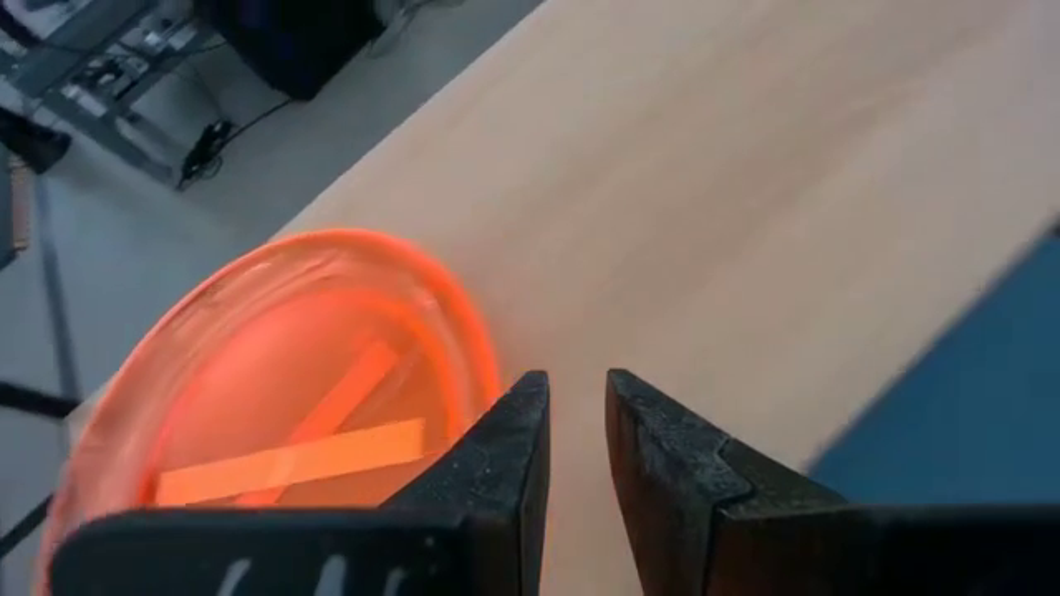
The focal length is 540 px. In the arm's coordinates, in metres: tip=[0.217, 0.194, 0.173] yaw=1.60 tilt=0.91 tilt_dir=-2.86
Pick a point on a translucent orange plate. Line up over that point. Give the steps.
Translucent orange plate: pixel (307, 379)
Where the gripper would land: (618, 447)
Gap right in the picture ≈ -0.098 m
Gap up in the picture ≈ 0.028 m
Picture right, in the arm's axes = (cos(yaw), sin(yaw)) = (cos(1.60), sin(1.60)) = (-0.029, 1.000)
Picture up, in the arm's axes = (-sin(yaw), cos(yaw)) = (-1.000, -0.029)
Move = gap right · picture right + gap up · picture up = -0.098 · (-0.029, 1.000) + 0.028 · (-1.000, -0.029) = (-0.025, -0.099) m
Goal = tip + move = (0.217, 0.194) + (-0.025, -0.099) = (0.192, 0.095) m
Distance to move = √((-0.025)² + (-0.099)²) = 0.102 m
Lined up to begin with (within 0.02 m)? 0.102 ≥ 0.02, so no
